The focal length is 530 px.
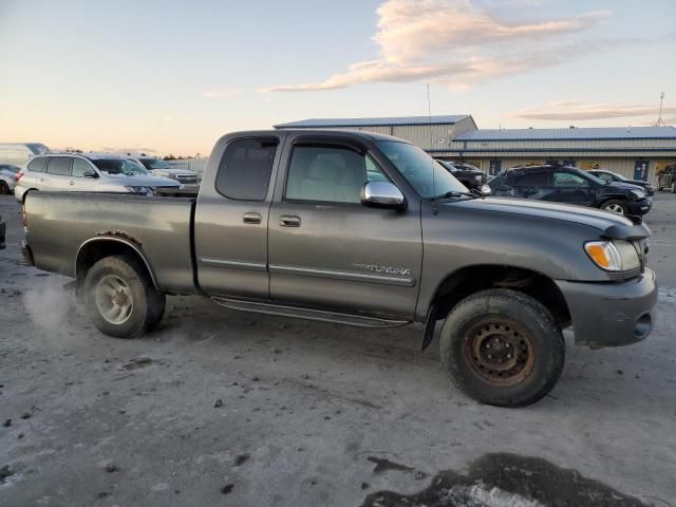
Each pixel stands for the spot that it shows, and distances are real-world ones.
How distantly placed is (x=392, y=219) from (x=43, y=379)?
2.91m

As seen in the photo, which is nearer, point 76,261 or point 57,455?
point 57,455

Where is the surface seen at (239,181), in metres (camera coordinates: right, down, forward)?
(-0.83, -0.61, 4.45)

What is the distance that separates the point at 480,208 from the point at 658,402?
1.86m

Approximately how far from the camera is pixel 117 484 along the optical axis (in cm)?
273

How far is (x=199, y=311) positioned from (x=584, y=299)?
406 cm

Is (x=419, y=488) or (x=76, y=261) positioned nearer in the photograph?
(x=419, y=488)

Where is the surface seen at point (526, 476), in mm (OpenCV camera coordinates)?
(1005, 1191, 2814)

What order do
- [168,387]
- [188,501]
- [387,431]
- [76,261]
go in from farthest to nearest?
[76,261] → [168,387] → [387,431] → [188,501]

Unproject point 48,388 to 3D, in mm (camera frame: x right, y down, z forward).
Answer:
(-2133, 991, 3885)

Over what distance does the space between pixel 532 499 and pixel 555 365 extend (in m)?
1.10

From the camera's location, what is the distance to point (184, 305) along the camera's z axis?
6.15m

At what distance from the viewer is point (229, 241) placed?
4371 millimetres

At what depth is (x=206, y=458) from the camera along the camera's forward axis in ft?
9.72

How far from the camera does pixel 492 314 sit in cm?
361

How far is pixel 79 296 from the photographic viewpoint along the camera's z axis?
5.23 metres

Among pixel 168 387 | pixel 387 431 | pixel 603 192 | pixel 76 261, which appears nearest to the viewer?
pixel 387 431

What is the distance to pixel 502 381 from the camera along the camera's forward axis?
3.65m

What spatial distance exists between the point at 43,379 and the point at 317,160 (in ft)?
8.88

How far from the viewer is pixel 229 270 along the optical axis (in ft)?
14.5

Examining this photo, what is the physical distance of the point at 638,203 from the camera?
14492 millimetres

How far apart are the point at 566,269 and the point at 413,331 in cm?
216
